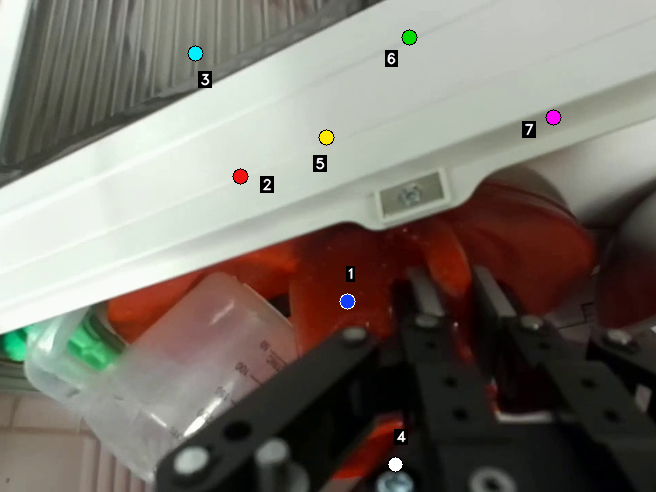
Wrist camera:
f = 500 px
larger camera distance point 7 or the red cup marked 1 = red cup marked 1
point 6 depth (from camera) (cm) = 16
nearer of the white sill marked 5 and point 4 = point 4
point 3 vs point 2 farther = point 3
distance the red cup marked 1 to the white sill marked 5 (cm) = 6
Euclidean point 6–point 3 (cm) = 10
